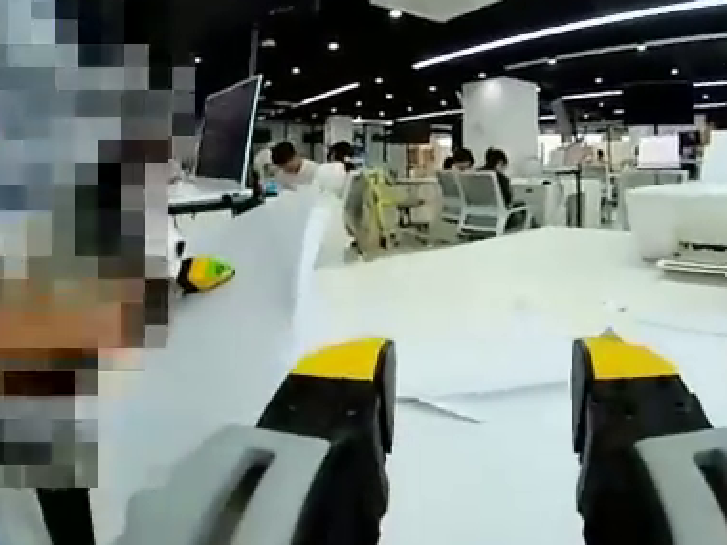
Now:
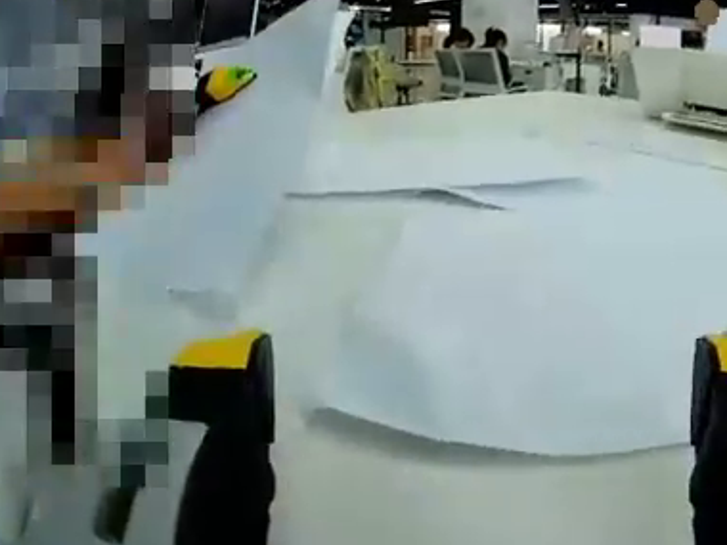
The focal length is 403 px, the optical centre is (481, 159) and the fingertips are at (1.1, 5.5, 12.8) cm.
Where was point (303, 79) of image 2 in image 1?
[276, 291]
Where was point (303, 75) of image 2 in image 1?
[276, 286]
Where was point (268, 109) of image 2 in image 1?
[245, 313]
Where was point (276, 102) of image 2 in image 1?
[251, 307]
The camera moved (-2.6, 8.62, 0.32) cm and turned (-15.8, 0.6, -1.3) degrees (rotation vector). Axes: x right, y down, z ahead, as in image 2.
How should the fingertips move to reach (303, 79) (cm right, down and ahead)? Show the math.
Match in image 1: (276, 291)
Lens distortion: too large to triangulate
Depth by eye ≈ 29.7 cm
Right of the camera ≈ -14.4 cm
Down from the camera ≈ -6.5 cm
Offset = (right, down, depth) - fingertips = (-14.4, -6.5, 29.7) - (1.1, 5.5, 12.8) = (-15.5, -12.0, 16.9) cm
Would closing now pinch that exact spot? no
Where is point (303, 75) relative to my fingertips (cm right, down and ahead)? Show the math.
Match in image 1: (276, 286)
Lens distortion: too large to triangulate
Depth by eye ≈ 29.9 cm
Right of the camera ≈ -14.5 cm
Down from the camera ≈ -6.8 cm
Offset = (right, down, depth) - fingertips = (-14.5, -6.8, 29.9) - (1.1, 5.5, 12.8) = (-15.6, -12.3, 17.1) cm
Would closing now pinch that exact spot? no
